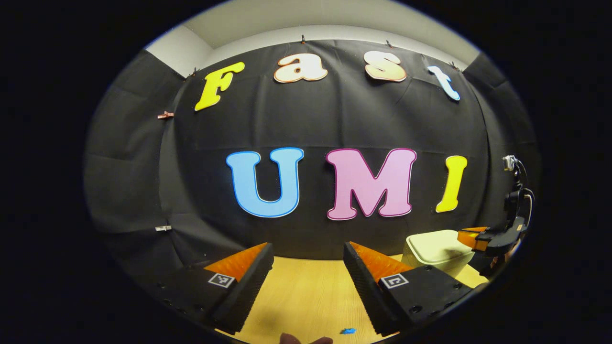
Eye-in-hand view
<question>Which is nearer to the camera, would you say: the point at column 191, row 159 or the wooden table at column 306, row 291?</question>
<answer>The wooden table at column 306, row 291.</answer>
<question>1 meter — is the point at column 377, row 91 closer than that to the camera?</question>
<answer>Yes.</answer>
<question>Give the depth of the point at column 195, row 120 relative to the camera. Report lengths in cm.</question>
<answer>61 centimeters.</answer>
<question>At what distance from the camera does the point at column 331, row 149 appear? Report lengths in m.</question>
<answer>0.55 meters.</answer>
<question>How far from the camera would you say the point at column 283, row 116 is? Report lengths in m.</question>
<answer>0.56 meters.</answer>
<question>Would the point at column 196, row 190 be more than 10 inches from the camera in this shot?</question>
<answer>Yes.</answer>
